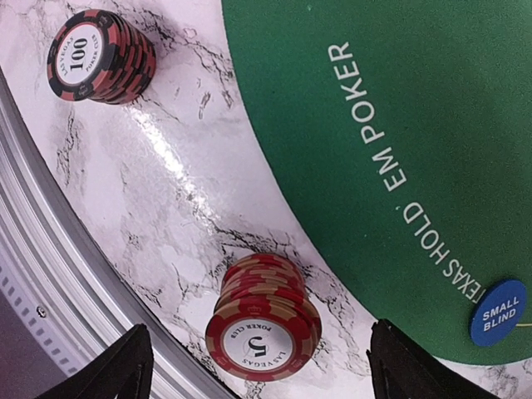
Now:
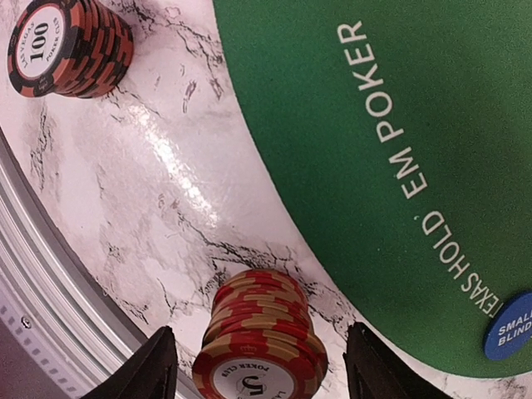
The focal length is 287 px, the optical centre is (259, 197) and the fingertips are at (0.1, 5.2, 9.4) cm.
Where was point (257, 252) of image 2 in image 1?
[260, 238]
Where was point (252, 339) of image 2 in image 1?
[257, 301]
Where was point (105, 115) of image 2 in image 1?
[130, 119]
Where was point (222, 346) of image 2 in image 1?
[232, 307]
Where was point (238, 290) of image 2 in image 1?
[245, 268]
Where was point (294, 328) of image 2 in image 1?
[292, 294]
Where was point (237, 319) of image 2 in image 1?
[244, 287]
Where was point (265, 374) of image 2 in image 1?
[268, 334]
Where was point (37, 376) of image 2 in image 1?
[47, 367]
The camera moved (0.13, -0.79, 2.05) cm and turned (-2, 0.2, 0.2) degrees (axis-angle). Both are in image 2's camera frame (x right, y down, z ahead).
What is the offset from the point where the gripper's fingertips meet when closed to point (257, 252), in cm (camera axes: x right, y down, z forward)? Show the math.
Match in image 1: (260, 238)
Lens distortion: small
Corrected for the turn = (260, 238) rotated by (2, -0.2, -0.2) degrees = (259, 228)
Parallax in y = 228 - 252 = -24 px
Pixels from centre = 228 - 197 = 31 px
Depth = (focal length × move down - pixels from centre × move ahead) / parallax = (287 × (-0.79) - 31 × 2.05) / (-24) = (-226.73 - 63.55) / (-24) = -290.28 / (-24) = 12.1 cm
Right of the camera = (x - centre x) × depth / focal length = (257 - 259) × 12.1 / 287 = -0.1 cm
Down from the camera = (y - centre y) × depth / focal length = (252 - 197) × 12.1 / 287 = 2.3 cm
From the fingertips = (right, down, depth) - fingertips = (-0.1, 2.3, 12.1) - (0.1, 5.2, 9.4) = (-0.2, -2.9, 2.7) cm
Would the fingertips close on that exact spot? no
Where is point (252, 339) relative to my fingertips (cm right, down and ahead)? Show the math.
Match in image 1: (257, 301)
Lens distortion: too large to triangulate
Depth by eye ≈ 7.3 cm
Right of the camera ≈ -0.2 cm
Down from the camera ≈ 4.0 cm
From the fingertips = (right, down, depth) - fingertips = (-0.2, 4.0, 7.3) - (0.1, 5.2, 9.4) = (-0.3, -1.2, -2.1) cm
Would the fingertips close on that exact spot? no
